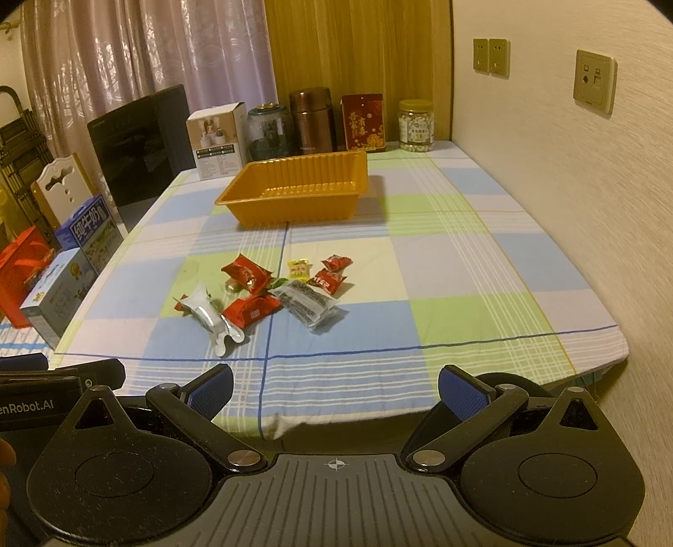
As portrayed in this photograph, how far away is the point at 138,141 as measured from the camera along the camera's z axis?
87.3 centimetres

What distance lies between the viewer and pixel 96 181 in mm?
1670

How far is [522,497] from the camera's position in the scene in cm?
3.9

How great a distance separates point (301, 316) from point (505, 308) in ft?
0.845

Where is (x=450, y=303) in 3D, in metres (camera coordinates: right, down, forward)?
(0.145, 0.036, 0.380)

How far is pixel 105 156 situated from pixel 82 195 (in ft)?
1.916

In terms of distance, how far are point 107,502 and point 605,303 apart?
0.531m

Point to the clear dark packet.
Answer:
[305,303]

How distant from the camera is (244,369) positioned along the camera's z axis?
33.3 centimetres

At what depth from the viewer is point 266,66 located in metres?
1.364

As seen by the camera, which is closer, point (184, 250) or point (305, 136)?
point (184, 250)

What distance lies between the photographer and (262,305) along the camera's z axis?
0.391m

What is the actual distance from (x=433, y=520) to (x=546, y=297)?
428 millimetres

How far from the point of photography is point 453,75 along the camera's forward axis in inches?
29.59

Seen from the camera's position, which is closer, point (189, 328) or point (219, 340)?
point (219, 340)

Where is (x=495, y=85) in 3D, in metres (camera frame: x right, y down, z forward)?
(0.355, -0.430, 0.554)

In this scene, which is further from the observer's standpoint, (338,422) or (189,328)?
(189,328)

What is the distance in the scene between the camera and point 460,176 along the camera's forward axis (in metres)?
0.676
